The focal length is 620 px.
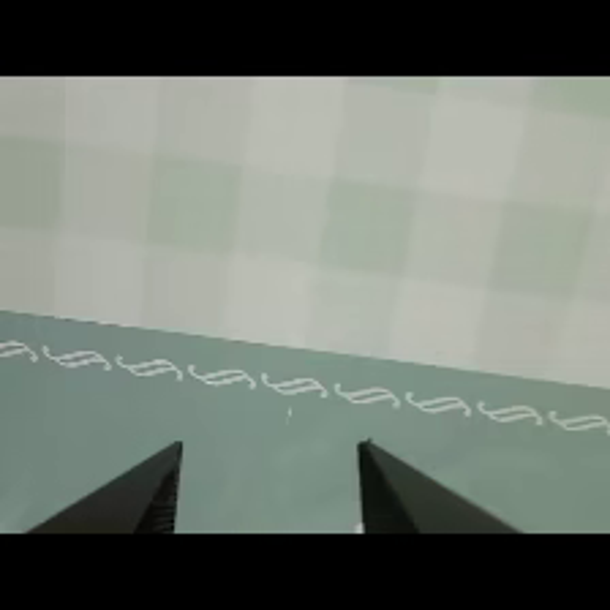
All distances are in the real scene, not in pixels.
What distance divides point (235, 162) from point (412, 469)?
174mm

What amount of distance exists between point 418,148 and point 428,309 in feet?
0.249

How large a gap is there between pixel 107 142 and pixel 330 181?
4.08 inches

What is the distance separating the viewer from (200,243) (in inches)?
11.72

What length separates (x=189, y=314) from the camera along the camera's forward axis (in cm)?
30.8

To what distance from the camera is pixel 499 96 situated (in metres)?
0.280

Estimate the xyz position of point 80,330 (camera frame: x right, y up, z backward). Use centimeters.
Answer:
(-9.2, 0.4, -31.1)

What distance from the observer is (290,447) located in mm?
328

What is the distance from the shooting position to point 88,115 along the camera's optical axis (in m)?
0.282

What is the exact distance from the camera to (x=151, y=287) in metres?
0.304

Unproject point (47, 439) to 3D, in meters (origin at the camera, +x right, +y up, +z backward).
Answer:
(-0.114, -0.053, -0.327)

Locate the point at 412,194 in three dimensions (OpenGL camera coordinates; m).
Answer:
(0.069, 0.067, -0.291)

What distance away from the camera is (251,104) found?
28.0cm

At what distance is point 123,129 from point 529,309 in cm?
21.1

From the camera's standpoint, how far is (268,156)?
0.286 meters

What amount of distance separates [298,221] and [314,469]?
130mm

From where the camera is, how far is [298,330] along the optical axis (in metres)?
0.310

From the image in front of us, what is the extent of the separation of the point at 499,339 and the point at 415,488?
0.176m
